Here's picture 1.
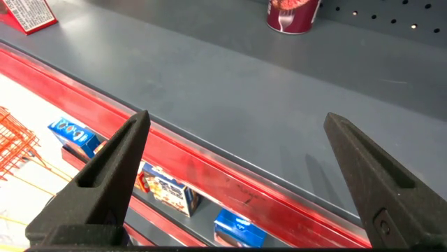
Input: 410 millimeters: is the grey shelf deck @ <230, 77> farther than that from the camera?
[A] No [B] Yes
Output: A
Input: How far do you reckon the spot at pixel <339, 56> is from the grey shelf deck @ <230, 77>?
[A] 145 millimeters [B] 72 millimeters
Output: A
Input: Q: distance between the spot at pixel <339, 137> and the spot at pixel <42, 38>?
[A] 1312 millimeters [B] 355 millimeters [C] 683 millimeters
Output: B
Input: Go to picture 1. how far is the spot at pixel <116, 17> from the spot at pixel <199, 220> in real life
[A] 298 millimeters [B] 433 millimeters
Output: B
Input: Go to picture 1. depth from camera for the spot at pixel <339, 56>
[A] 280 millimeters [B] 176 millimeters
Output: A
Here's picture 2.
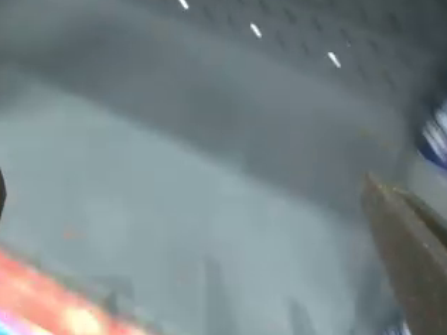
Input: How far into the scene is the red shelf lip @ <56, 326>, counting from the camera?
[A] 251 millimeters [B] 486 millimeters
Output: A
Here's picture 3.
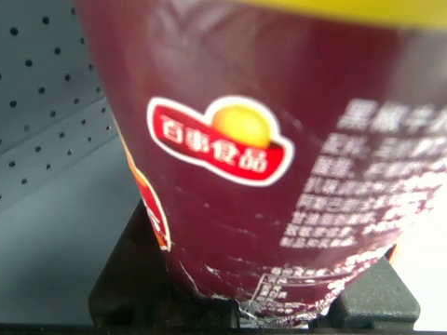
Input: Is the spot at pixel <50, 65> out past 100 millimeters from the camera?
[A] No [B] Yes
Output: B
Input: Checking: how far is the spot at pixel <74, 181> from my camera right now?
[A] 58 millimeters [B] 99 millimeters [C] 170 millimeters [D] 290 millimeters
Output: D
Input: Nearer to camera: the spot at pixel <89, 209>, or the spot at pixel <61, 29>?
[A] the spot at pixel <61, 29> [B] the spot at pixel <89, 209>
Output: A
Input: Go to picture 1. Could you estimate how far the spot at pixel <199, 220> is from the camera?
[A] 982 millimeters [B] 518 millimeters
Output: B
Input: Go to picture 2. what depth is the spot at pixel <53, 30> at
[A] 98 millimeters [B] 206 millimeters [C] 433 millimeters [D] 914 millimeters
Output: C
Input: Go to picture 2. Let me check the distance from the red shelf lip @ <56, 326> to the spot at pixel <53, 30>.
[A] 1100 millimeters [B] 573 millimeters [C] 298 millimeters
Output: C
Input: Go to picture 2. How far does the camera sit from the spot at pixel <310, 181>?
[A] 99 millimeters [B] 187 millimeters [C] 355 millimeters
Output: C
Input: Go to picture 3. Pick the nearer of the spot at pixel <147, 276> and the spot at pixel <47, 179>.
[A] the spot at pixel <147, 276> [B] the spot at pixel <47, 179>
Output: A
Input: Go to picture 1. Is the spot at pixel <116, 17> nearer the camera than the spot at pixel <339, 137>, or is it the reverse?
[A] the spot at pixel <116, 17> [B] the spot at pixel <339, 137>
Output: B
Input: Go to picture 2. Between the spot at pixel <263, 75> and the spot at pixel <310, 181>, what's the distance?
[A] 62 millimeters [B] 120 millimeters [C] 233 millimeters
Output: B
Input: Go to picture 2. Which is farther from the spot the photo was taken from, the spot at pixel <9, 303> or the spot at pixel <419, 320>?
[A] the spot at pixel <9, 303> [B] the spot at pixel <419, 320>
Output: A
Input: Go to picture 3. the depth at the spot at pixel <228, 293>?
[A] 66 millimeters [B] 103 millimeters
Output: A
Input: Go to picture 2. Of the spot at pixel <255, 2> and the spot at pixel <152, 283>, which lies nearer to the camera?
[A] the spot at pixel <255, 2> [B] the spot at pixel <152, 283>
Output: B
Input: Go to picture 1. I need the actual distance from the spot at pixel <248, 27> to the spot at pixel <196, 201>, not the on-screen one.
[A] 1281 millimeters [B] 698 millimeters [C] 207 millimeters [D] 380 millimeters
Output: D
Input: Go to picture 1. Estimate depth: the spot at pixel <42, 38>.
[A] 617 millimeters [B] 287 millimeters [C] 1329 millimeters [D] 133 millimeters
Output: B
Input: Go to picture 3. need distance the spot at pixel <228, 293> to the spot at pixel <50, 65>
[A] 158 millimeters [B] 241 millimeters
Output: B
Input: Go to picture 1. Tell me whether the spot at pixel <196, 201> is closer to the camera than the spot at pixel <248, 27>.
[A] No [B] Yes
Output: A
